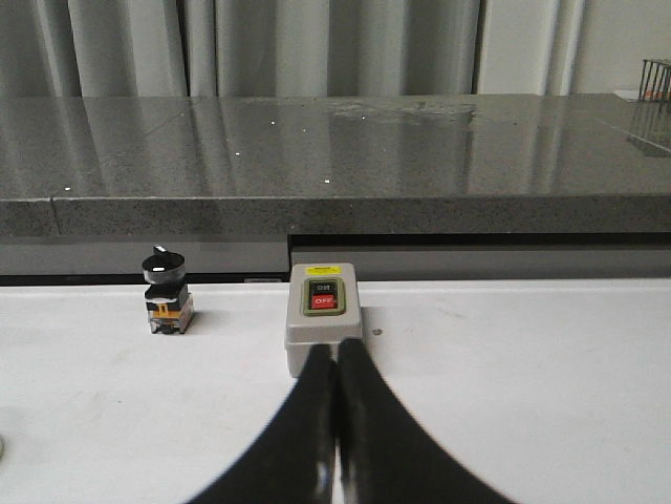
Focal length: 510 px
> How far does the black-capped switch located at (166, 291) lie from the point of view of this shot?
It's about 44.6cm away.
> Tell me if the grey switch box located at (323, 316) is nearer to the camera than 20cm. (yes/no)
no
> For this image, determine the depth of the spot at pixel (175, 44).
I'd say 102.4cm.
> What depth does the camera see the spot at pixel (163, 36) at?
It's about 100.4cm away.
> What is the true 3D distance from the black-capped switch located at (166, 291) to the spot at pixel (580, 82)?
Roughly 98.5cm in a straight line.
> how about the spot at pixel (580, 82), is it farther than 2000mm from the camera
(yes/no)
no
